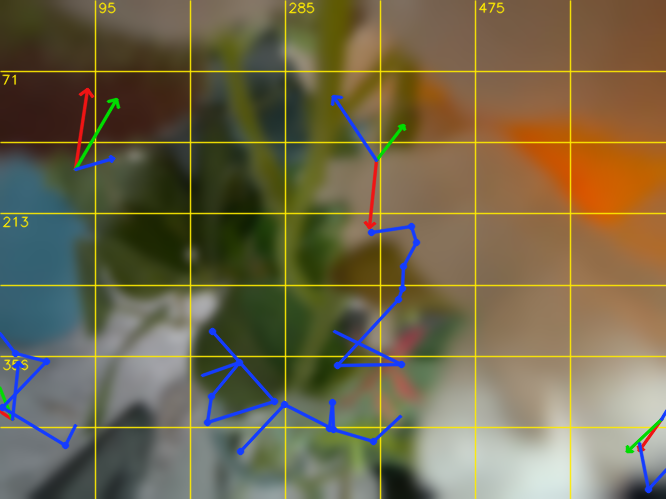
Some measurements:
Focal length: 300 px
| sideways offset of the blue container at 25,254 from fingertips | 26.6 cm left |
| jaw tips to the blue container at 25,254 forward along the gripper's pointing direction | 20.2 cm |
